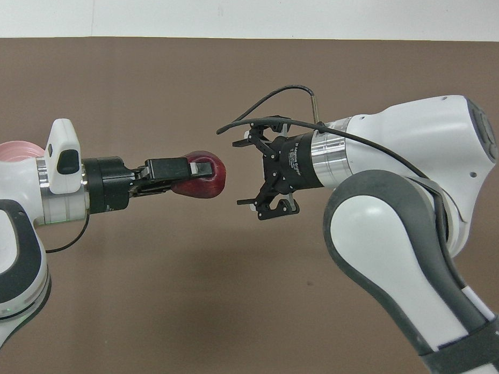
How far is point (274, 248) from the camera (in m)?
0.855
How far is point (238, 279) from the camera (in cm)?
85.2
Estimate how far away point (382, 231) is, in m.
0.302
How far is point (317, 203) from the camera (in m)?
0.879
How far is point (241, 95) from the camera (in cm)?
91.4
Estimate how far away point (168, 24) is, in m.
0.937
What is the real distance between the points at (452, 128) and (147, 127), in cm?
70.4
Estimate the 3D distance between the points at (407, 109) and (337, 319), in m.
0.608
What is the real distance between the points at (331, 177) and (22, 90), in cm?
82.8
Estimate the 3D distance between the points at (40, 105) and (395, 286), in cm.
90.5
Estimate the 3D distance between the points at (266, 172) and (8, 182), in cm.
32.6
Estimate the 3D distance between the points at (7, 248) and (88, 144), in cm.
54.7
